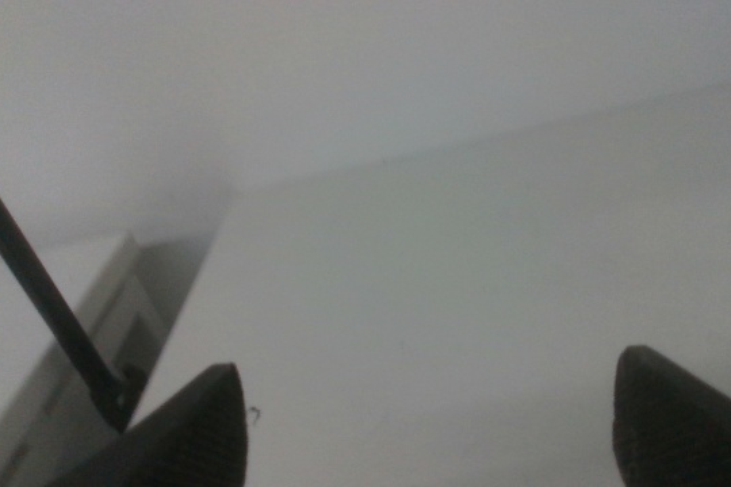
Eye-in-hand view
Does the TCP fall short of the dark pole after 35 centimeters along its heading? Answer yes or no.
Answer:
no
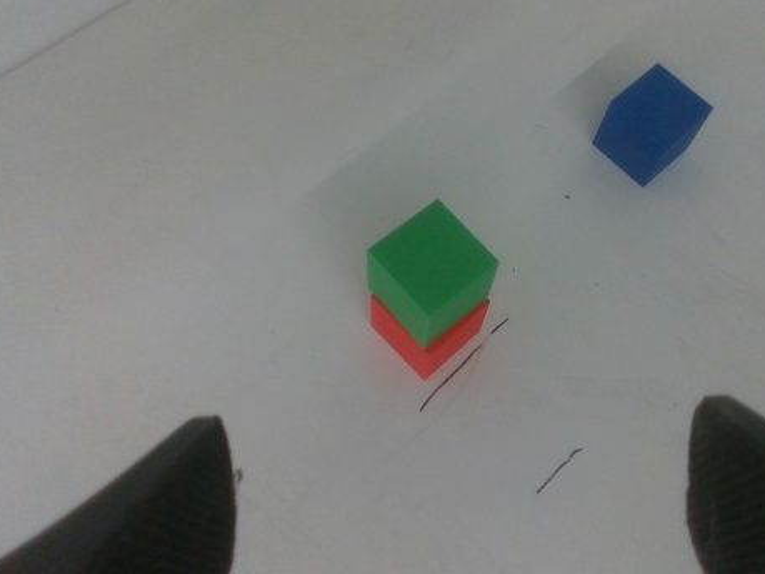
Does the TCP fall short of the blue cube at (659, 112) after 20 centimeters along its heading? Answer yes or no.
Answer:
yes
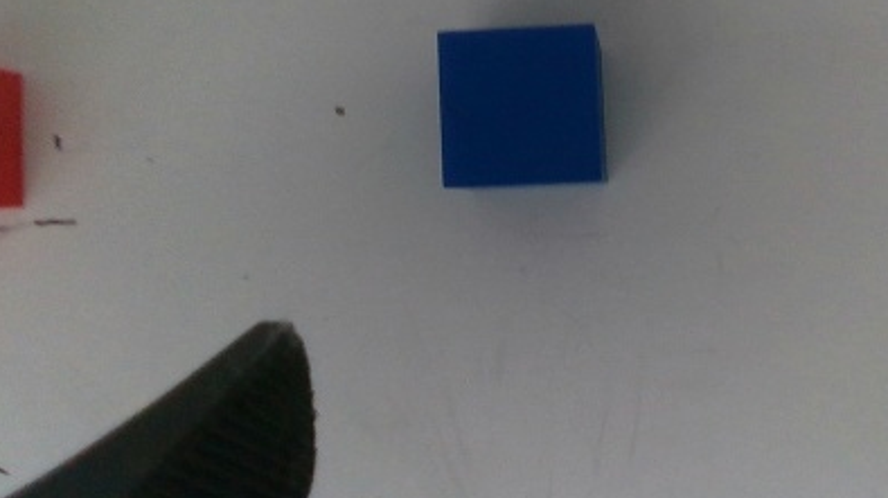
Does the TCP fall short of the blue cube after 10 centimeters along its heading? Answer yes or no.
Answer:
yes
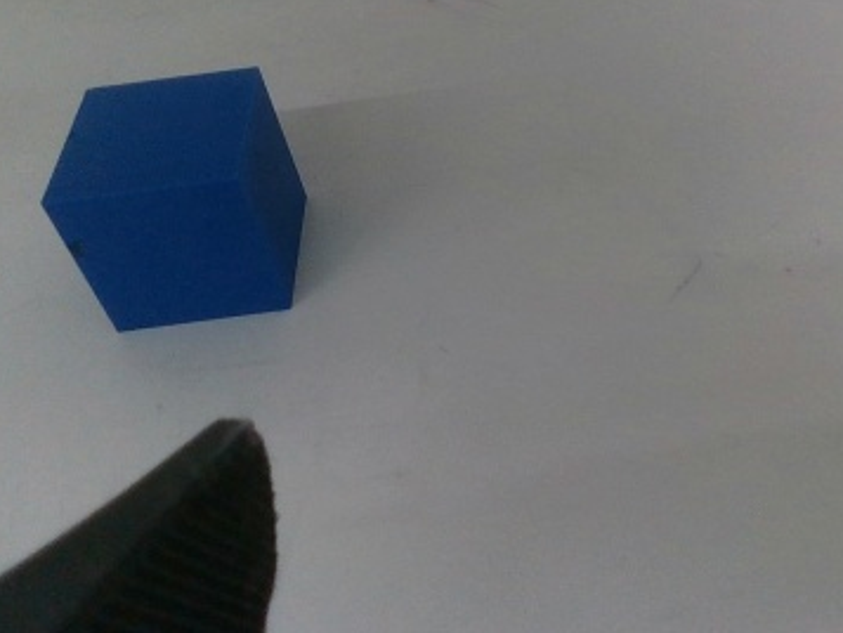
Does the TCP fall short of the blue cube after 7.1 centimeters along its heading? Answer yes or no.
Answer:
yes
